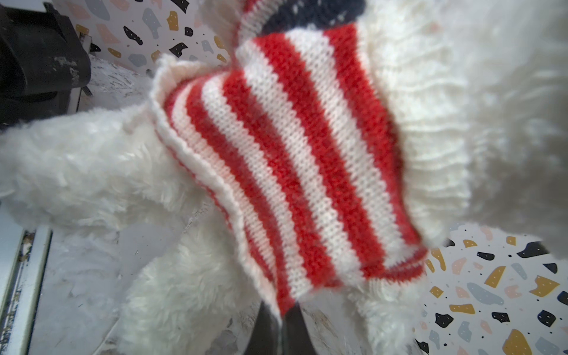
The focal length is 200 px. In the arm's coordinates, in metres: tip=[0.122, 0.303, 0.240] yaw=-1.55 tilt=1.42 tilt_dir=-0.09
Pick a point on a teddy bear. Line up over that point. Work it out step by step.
Teddy bear: pixel (379, 122)
Going straight down, the gripper lands at: (277, 289)
Error right in the image: about -0.016 m (as if seen from straight overhead; perspective puts the point's pixel right of the landing spot)
Error up in the image: about 0.014 m
Image right, in the arm's axes = (cos(yaw), sin(yaw)) = (cos(-1.55), sin(-1.55)) = (0.021, -1.000)
Image up, in the arm's axes = (-sin(yaw), cos(yaw)) = (1.000, 0.021)
Move = error right * image right + error up * image up = -0.016 * (0.021, -1.000) + 0.014 * (1.000, 0.021) = (0.014, 0.016) m
Goal = tip + move = (0.122, 0.303) + (0.014, 0.016) = (0.136, 0.319) m
Distance to move = sqrt(0.014^2 + 0.016^2) = 0.021 m
Lined up before the move (within 0.02 m)? 0.021 >= 0.02, so no
